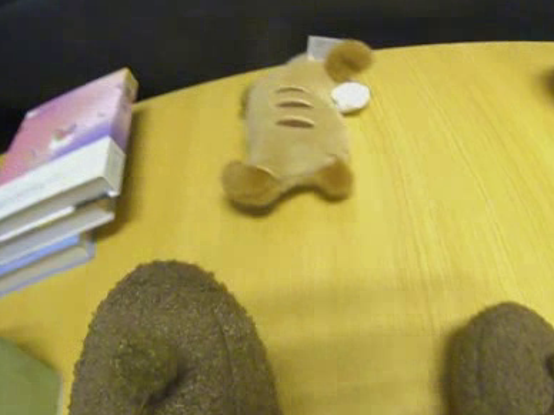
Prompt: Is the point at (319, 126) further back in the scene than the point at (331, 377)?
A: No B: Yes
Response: B: Yes

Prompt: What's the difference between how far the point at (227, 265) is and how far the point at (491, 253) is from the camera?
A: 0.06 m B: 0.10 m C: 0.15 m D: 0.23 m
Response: A: 0.06 m

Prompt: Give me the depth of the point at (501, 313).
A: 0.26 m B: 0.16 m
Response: A: 0.26 m

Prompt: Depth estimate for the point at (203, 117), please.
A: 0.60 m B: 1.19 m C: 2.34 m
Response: A: 0.60 m

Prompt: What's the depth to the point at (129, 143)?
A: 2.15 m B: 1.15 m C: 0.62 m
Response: C: 0.62 m

